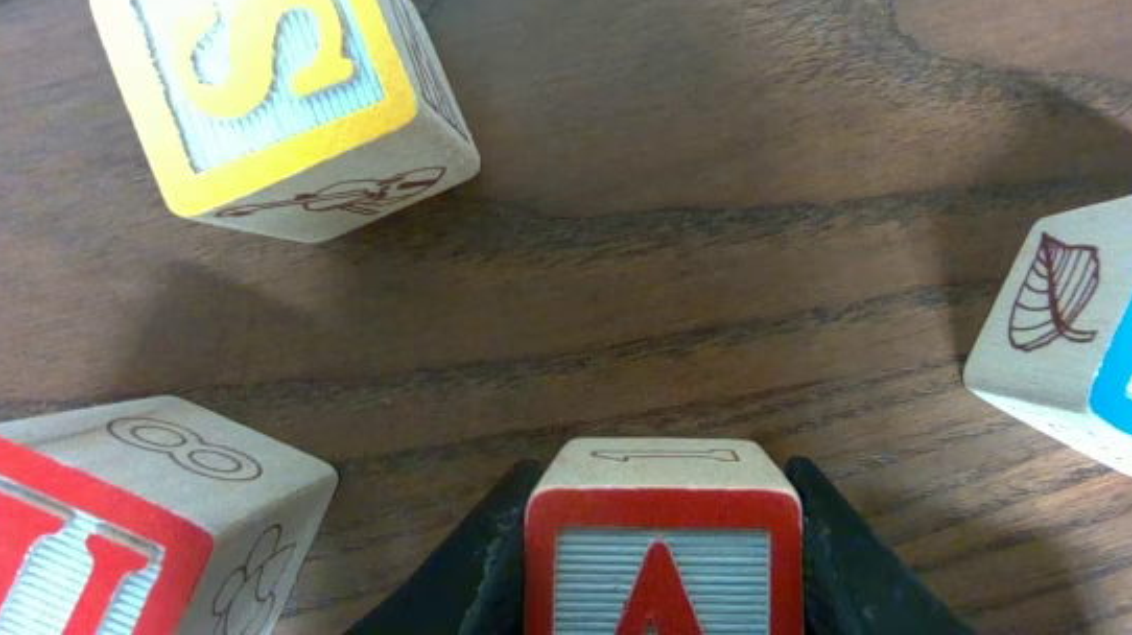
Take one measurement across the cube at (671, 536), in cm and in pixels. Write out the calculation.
Actual span ≈ 2.9 cm
Endpoints: (525, 536), (800, 536)
Apparent span = 800 − 525 = 275 px
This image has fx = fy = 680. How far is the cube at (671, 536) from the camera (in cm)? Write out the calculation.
Depth = focal length × actual span ÷ apparent span = 680 × 2.9 ÷ 275 = 7.2 cm
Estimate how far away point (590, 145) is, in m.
0.106
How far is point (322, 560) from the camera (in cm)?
10.0
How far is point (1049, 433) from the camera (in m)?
0.101
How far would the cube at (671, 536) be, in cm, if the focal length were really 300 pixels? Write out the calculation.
Depth = focal length × actual span ÷ apparent span = 300 × 2.9 ÷ 275 = 3.2 cm
